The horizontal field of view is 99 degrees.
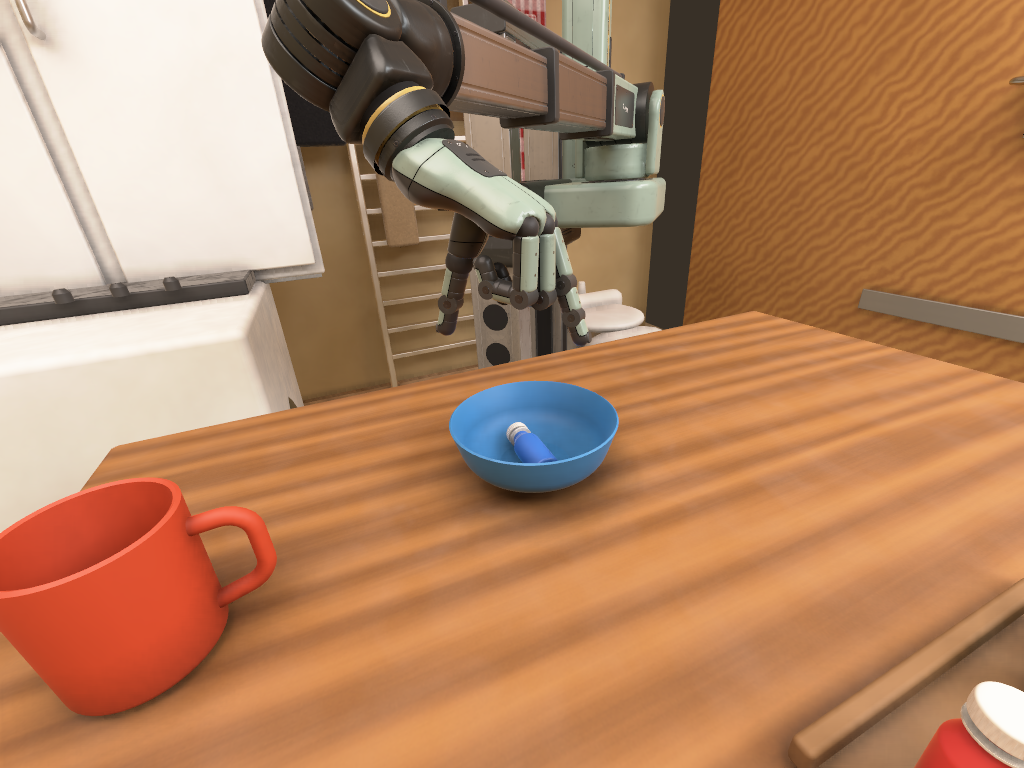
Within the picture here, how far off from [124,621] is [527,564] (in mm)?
225

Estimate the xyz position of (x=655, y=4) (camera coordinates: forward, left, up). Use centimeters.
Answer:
(219.2, -71.3, 188.5)

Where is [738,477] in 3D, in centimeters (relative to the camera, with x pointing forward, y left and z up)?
(38.9, -20.0, -8.2)

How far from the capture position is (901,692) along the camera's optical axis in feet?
0.687

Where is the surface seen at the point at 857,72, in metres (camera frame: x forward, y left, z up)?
(1.423, -1.114, 1.004)

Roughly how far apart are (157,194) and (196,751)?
3.840 ft

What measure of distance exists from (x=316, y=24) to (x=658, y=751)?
0.437 m

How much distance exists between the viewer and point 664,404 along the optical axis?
0.517m

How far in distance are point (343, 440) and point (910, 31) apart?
6.256 feet

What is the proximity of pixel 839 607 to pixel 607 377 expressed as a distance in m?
0.361

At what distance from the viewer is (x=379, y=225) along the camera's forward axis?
2066mm

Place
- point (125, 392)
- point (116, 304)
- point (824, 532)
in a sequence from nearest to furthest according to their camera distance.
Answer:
point (824, 532)
point (125, 392)
point (116, 304)

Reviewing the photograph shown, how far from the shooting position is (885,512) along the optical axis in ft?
1.121

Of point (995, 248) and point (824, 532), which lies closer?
point (824, 532)

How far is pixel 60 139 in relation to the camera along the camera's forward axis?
35.98 inches

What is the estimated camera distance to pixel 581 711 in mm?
226

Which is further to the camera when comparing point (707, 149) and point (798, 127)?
point (707, 149)

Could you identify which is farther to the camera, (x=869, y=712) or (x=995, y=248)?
(x=995, y=248)

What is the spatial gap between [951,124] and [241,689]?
193.8 centimetres

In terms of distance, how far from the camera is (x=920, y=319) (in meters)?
1.396

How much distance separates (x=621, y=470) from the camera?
0.407 metres

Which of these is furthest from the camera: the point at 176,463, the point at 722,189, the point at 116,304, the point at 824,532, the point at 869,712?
the point at 722,189

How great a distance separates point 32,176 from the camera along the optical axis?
2.961 ft
